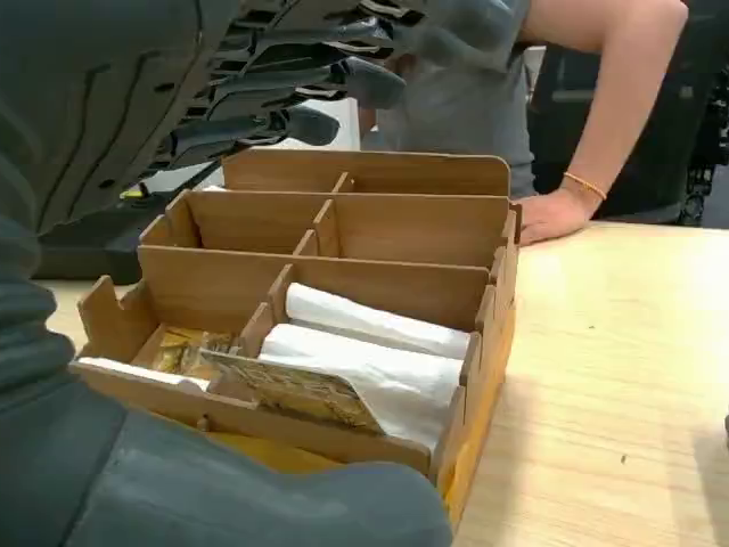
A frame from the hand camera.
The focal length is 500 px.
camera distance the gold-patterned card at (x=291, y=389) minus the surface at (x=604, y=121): -352 mm
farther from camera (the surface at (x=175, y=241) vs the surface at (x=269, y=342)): The surface at (x=175, y=241)
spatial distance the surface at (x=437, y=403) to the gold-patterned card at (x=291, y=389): 63 mm
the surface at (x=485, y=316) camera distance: 195 mm
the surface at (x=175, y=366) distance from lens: 255 mm
